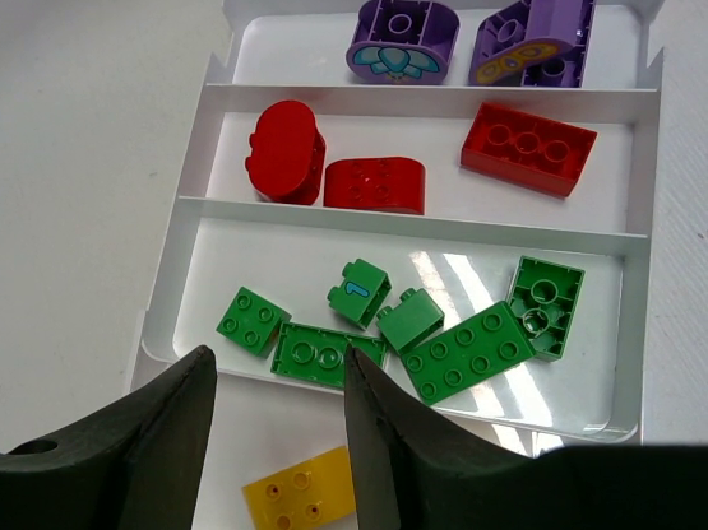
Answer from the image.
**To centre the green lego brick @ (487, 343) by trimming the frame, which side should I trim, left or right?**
Left.

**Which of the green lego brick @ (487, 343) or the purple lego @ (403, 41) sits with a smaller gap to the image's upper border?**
The purple lego.

